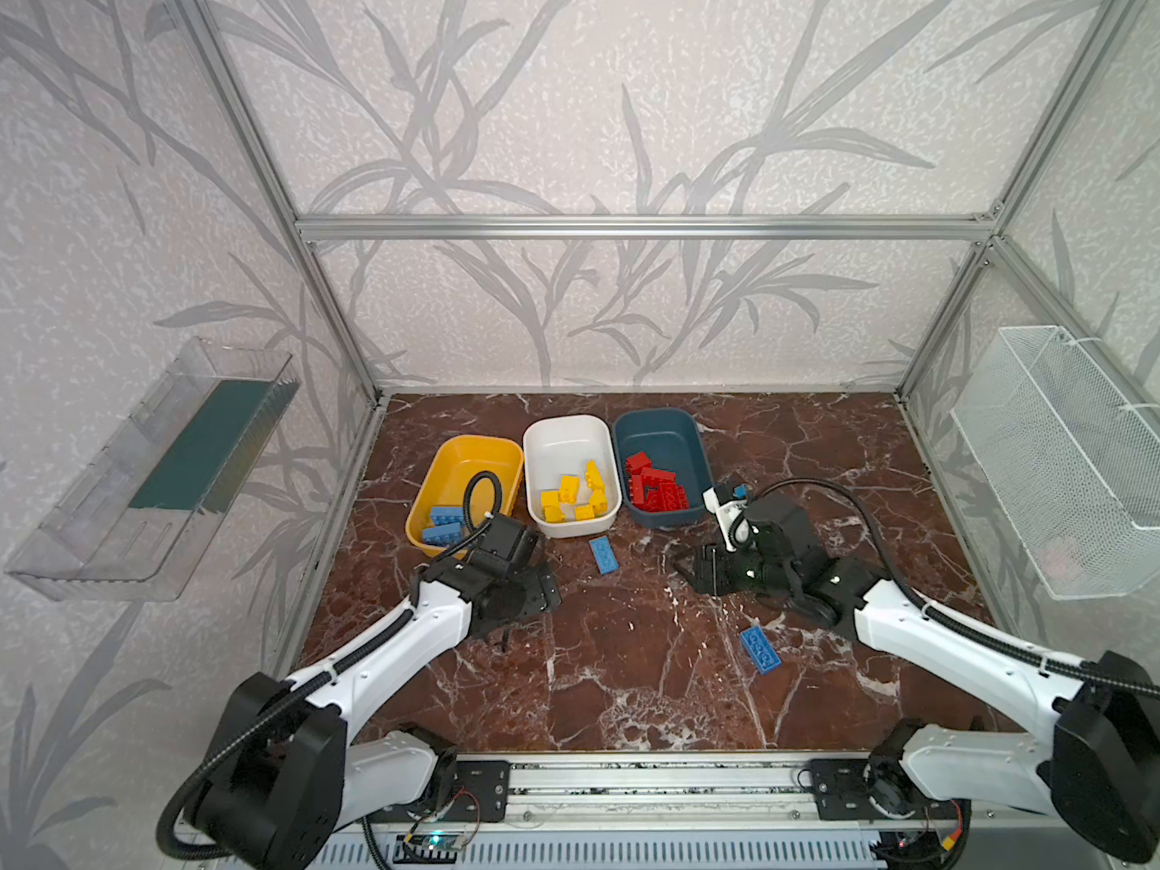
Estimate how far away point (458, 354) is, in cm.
119.8
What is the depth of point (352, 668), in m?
0.470
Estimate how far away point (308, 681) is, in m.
0.440
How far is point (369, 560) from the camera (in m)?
0.978
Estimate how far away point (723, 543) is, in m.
0.734
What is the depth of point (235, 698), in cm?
42.7
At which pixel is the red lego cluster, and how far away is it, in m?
(652, 490), 1.038 m
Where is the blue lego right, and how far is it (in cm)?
(754, 639), 86.7 cm
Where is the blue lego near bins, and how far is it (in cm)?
(605, 559), 97.0 cm
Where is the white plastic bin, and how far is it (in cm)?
(555, 447), 111.5 cm
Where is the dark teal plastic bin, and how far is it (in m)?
(675, 439), 1.136 m
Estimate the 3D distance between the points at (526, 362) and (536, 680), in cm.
65.6
